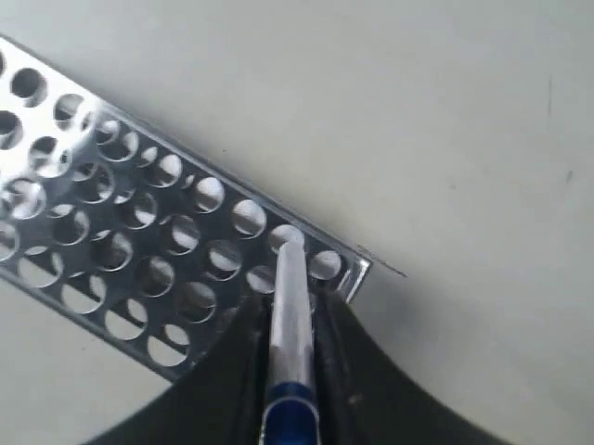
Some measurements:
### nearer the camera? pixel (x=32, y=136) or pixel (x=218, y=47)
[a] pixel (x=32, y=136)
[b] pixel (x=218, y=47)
[a]

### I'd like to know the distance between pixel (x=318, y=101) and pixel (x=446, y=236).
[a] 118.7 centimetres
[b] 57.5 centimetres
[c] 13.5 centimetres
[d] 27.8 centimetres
[c]

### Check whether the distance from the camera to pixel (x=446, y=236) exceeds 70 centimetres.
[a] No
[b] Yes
[a]

